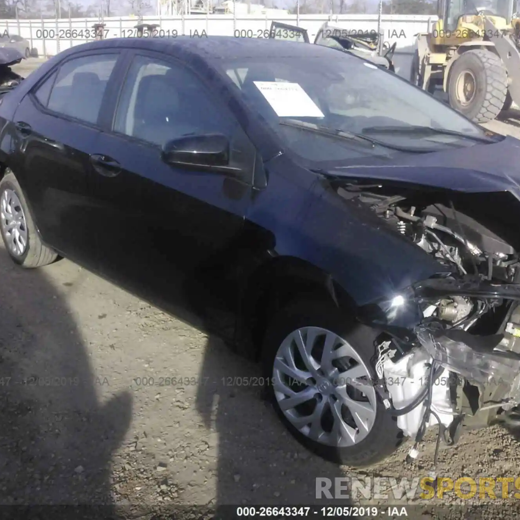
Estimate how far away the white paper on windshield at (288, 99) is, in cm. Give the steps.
Edge pixels: (253, 81), (324, 116)
Actual span ≈ 40.2 cm
Span in the image = √((324 - 253)² + (116 - 81)²) = 79 px
Focal length ≈ 590 px
Depth = focal length × actual span / span in the image = 590 × 40.2 / 79 = 300.2 cm
